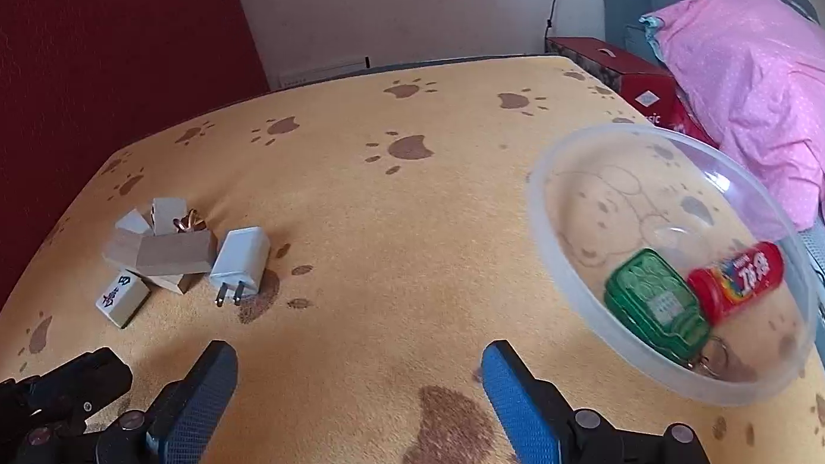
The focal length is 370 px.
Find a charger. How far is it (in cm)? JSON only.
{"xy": [240, 265], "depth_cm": 21.5}
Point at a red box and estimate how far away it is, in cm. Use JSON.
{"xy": [626, 77], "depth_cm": 82.3}
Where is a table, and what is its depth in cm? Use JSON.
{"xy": [359, 196], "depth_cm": 27.5}
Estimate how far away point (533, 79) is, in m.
0.38
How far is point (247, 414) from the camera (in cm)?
16.8
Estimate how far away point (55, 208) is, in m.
0.42
